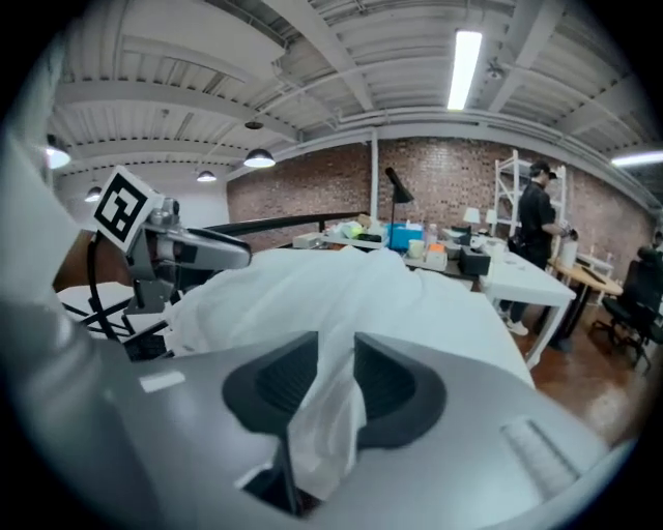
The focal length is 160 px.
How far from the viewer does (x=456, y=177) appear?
2012mm

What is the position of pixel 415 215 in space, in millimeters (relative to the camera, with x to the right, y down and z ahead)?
(1453, -738, 2511)

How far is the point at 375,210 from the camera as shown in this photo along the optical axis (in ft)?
8.910

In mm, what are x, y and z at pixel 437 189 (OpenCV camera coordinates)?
(1759, -1144, 2223)

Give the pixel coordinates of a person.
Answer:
(538, 212)

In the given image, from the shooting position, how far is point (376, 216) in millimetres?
2773

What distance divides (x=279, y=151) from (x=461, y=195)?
4032 mm

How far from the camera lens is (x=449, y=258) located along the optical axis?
2.685ft

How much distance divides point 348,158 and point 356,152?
0.679 ft

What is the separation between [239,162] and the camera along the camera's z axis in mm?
4478

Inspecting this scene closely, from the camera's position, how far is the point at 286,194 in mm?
3779

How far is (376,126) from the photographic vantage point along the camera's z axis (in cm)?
234.7

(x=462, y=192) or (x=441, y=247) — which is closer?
(x=441, y=247)

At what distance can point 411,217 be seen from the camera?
255.1 centimetres

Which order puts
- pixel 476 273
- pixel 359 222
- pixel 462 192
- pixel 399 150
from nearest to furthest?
pixel 476 273 → pixel 359 222 → pixel 462 192 → pixel 399 150

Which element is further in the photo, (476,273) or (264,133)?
(264,133)

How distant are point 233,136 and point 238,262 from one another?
4.532 meters

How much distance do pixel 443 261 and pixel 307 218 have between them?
1.134 m
